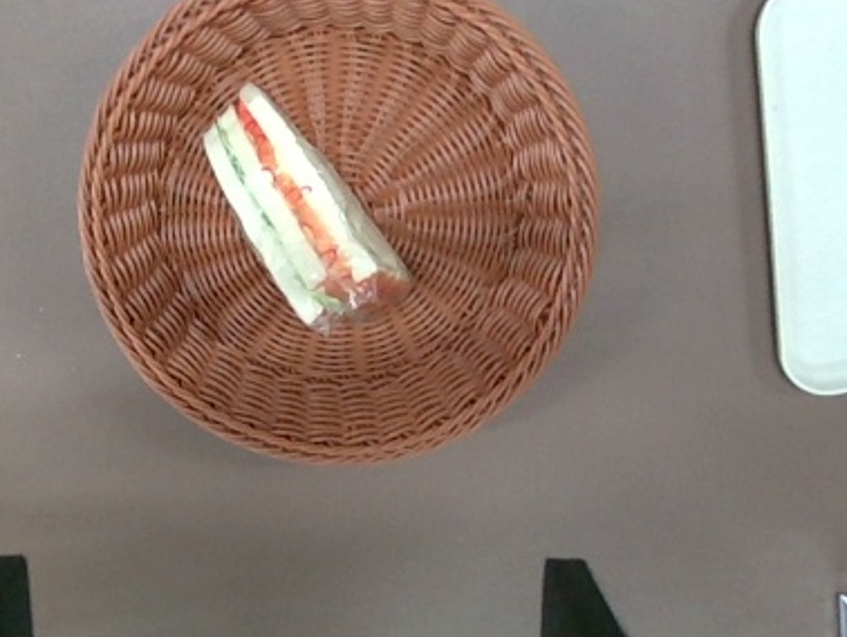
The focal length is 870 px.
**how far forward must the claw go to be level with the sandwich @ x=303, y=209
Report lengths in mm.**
Estimated 293 mm.

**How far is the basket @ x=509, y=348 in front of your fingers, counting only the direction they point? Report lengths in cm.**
35.6 cm more.

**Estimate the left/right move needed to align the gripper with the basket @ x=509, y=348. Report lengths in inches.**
4.1 in right.

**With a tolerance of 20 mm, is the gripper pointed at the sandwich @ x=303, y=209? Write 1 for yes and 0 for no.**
0

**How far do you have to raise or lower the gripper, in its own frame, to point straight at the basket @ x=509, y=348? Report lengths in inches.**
Move the gripper 1.6 in down.

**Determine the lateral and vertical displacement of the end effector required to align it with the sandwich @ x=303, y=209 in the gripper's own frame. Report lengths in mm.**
Go 14 mm left and 47 mm up.

